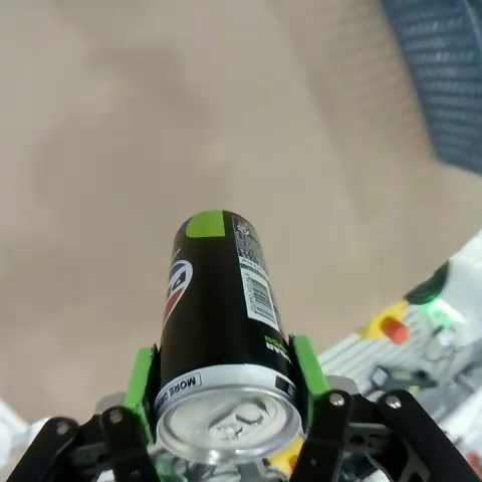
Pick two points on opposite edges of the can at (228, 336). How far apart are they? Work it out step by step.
Physical size ≈ 4.7 cm
Endpoints: (161, 341), (282, 333)
Apparent size = sqrt((282 - 161)^2 + (341 - 333)^2) = 121 px
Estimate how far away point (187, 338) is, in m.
0.128
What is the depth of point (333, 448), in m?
0.084
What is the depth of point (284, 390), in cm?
11.4
